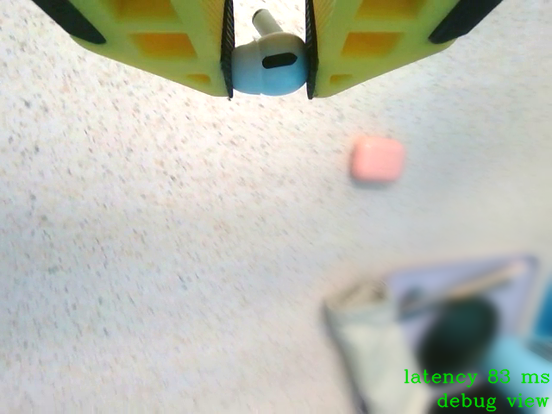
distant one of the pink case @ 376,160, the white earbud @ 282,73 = The pink case.
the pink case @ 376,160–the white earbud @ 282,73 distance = 0.268 m.
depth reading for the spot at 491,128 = 0.408 m.
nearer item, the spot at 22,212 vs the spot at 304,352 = The spot at 22,212.
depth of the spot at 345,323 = 0.372 m.
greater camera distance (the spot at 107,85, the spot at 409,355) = The spot at 409,355.
